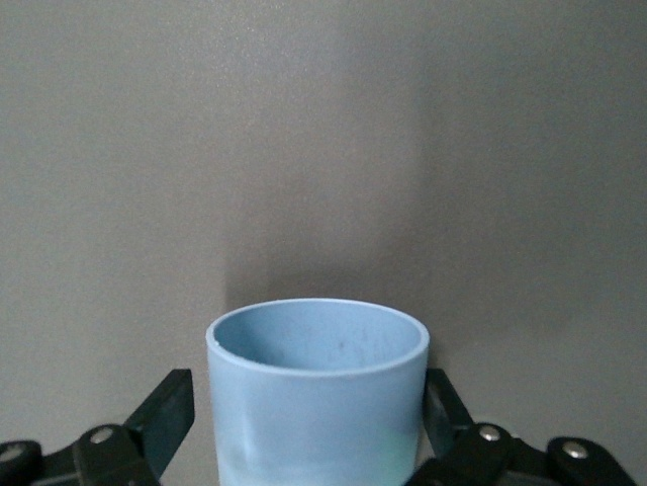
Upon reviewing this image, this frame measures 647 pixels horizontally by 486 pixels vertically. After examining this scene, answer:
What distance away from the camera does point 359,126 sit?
0.573 ft

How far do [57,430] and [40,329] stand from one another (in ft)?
0.165

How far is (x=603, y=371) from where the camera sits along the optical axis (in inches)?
6.64

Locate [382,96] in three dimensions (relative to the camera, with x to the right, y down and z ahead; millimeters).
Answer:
(25, -66, 174)

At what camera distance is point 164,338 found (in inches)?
7.27

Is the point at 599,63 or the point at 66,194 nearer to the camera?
the point at 599,63

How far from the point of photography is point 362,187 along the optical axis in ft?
0.574

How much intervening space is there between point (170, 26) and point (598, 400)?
0.256 meters

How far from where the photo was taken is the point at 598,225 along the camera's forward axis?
167mm

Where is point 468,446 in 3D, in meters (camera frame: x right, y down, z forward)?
(0.037, 0.052, 0.100)

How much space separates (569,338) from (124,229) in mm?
208

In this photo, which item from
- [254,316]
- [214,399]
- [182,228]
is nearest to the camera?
[214,399]

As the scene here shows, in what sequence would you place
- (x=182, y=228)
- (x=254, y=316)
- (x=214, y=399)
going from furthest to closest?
(x=182, y=228), (x=254, y=316), (x=214, y=399)

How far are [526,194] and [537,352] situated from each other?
69mm

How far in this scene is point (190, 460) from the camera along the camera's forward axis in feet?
0.609

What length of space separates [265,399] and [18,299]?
0.155m

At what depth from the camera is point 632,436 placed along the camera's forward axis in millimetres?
169

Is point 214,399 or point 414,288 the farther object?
point 414,288

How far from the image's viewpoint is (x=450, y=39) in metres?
0.171

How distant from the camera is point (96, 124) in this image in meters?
0.184

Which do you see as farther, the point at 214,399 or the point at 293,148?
the point at 293,148

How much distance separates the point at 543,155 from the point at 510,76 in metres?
0.037

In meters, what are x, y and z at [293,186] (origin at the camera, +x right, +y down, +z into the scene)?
(-0.015, -0.026, 0.177)
